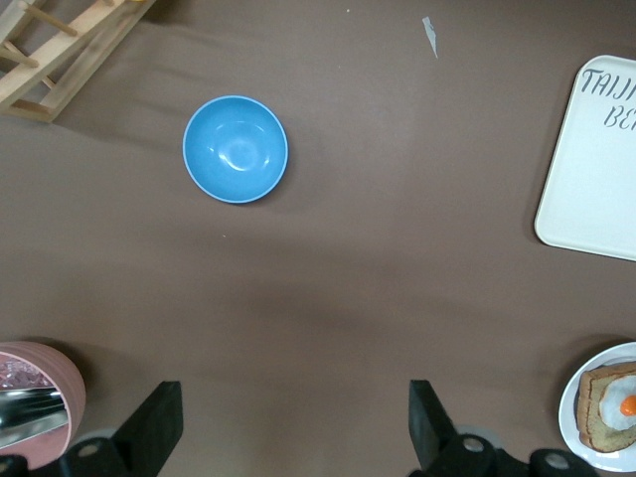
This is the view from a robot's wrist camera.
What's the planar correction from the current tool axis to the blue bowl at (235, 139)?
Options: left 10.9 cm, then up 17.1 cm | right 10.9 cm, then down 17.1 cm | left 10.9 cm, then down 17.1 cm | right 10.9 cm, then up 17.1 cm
left 10.9 cm, then up 17.1 cm
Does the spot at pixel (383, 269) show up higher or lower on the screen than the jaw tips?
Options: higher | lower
higher
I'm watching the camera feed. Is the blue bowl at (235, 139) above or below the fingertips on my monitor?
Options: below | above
above
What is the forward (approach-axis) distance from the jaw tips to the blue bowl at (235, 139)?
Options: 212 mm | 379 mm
379 mm
